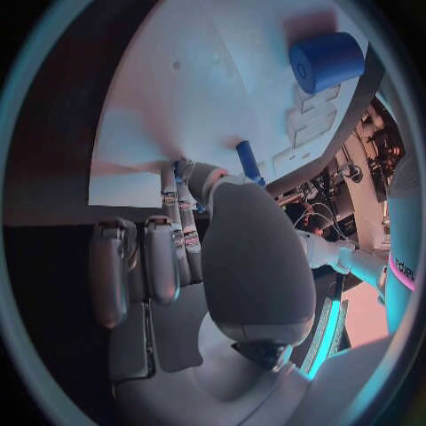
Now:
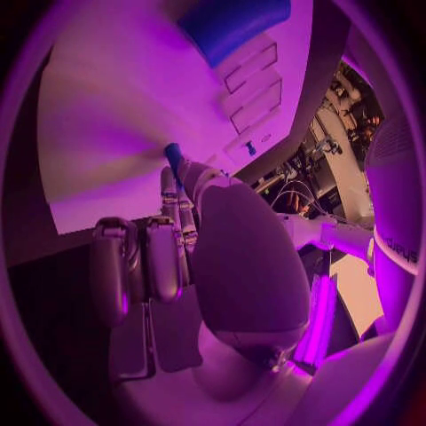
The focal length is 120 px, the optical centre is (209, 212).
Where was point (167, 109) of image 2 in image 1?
[253, 108]
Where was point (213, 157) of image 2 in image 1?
[262, 163]
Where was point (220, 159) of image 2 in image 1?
[266, 166]
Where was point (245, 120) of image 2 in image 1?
[302, 137]
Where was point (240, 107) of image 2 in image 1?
[304, 127]
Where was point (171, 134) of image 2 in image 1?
[245, 132]
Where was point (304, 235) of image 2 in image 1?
[322, 256]
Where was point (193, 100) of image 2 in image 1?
[273, 109]
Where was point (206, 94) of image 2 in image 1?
[282, 107]
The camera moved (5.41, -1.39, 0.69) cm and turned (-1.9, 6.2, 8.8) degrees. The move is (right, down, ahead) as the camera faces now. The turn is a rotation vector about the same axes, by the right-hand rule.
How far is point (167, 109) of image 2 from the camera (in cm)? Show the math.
Match in image 1: (253, 108)
Lens distortion: too large to triangulate
Estimated depth ≈ 8.3 cm
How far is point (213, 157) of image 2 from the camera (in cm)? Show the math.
Match in image 1: (262, 163)
Lens distortion: too large to triangulate
Estimated depth ≈ 19.5 cm
